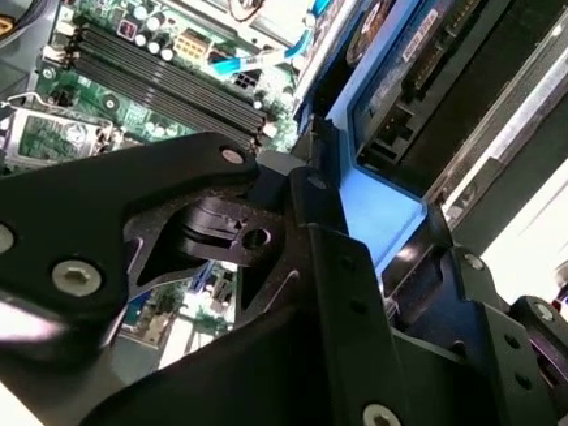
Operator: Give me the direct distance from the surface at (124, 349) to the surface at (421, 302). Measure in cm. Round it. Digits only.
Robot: 35
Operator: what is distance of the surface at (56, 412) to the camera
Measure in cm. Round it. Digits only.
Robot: 6
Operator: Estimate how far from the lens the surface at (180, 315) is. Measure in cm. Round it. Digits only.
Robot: 47
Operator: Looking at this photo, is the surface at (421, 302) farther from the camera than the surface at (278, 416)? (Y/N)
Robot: Y
